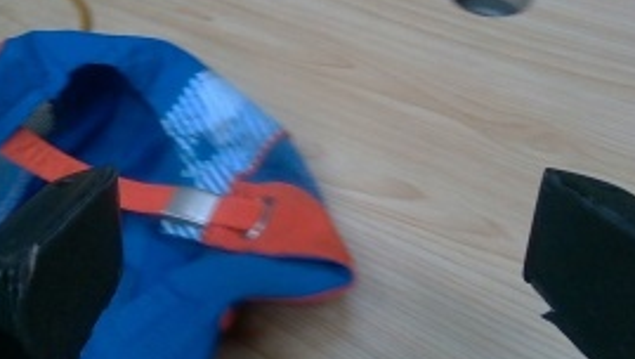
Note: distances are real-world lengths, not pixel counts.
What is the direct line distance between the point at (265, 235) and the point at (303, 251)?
1.6 centimetres
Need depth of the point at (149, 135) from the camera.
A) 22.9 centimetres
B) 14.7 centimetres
A
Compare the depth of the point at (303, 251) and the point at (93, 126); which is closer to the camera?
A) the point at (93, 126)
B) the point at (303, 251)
B
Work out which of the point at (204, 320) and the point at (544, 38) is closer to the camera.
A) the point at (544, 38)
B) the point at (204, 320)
B
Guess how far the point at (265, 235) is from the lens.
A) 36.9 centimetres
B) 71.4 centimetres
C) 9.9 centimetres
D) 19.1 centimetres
D
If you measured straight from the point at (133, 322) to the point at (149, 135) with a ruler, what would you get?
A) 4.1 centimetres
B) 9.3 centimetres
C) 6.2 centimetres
B
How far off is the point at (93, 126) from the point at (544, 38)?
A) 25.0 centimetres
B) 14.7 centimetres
A
